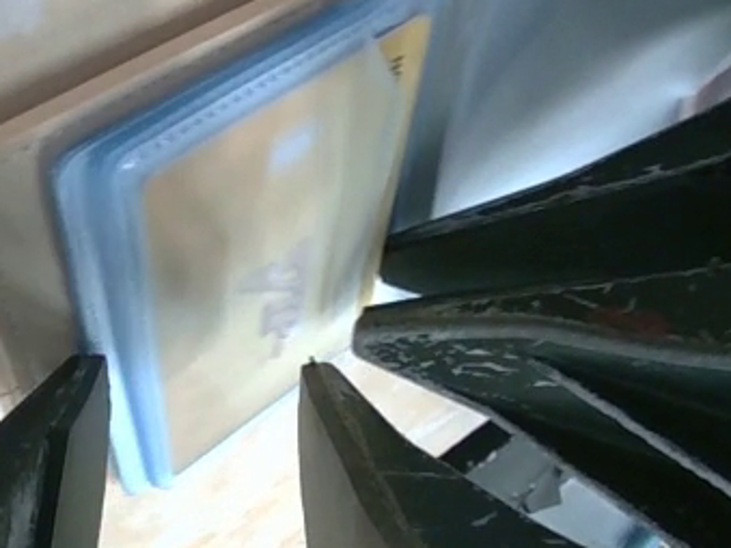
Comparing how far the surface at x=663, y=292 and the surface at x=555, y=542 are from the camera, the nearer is the surface at x=555, y=542.
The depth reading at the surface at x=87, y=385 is twelve centimetres.
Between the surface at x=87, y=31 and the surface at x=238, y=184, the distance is four centimetres.
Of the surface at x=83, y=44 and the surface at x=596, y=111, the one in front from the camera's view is the surface at x=83, y=44.
